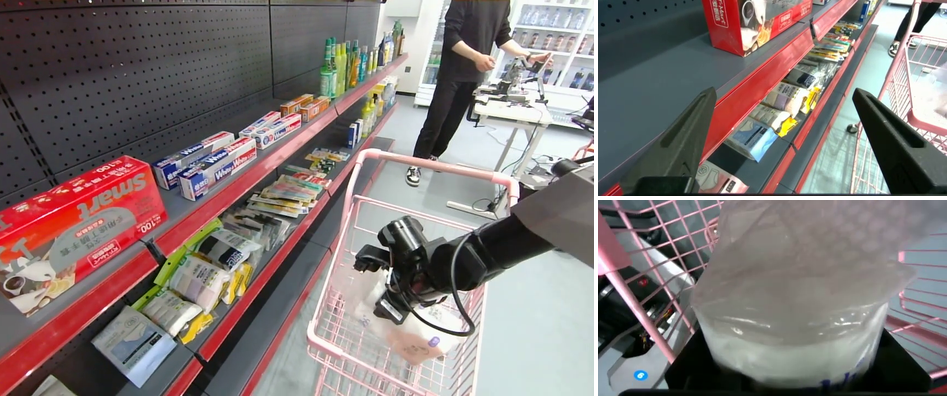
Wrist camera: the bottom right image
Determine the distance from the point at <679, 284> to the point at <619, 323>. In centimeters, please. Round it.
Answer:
28
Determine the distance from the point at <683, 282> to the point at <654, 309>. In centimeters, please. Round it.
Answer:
17
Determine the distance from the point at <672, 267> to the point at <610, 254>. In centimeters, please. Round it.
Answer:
49
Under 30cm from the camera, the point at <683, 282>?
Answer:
no
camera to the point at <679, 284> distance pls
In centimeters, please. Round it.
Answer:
61
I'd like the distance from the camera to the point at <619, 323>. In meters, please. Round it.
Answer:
0.65
